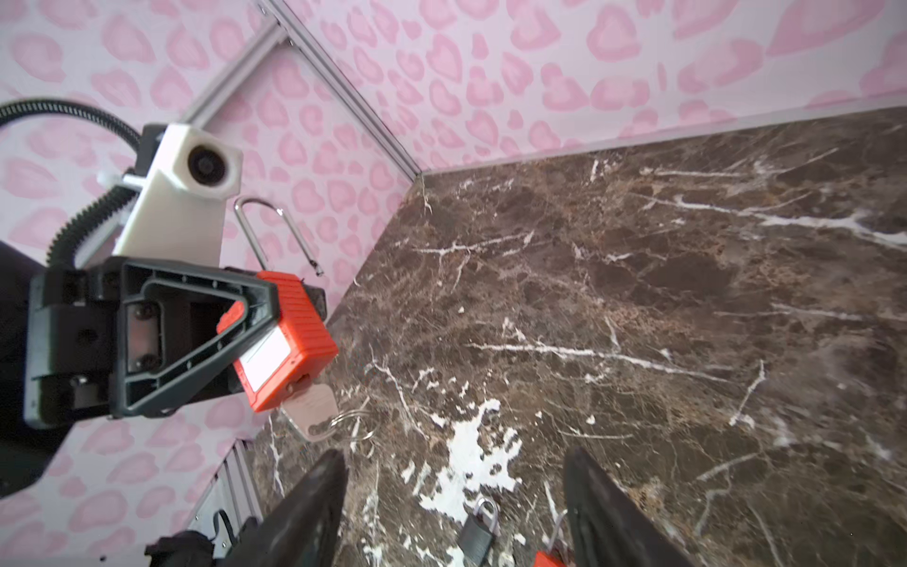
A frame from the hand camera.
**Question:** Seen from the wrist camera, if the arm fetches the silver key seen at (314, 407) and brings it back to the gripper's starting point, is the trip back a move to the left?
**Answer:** no

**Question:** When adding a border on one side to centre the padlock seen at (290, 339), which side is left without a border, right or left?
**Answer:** right

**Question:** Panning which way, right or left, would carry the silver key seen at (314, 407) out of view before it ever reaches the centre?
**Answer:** right

